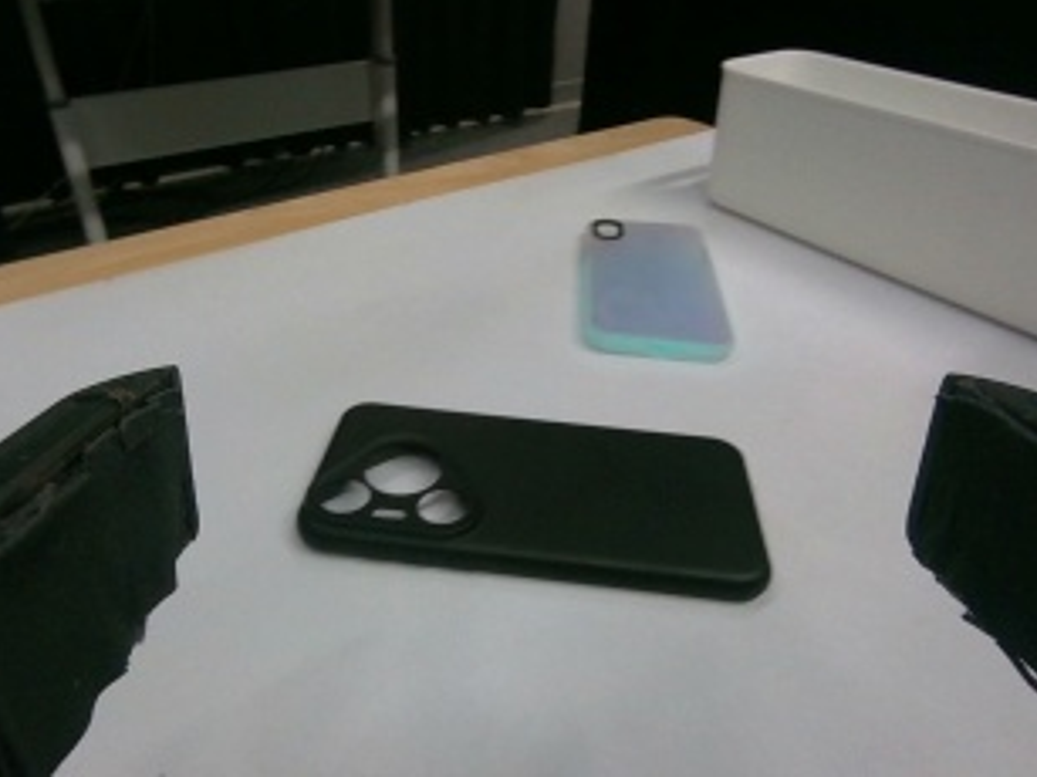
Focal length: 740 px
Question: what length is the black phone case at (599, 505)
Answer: I make the black phone case at (599, 505) about 16.1 cm.

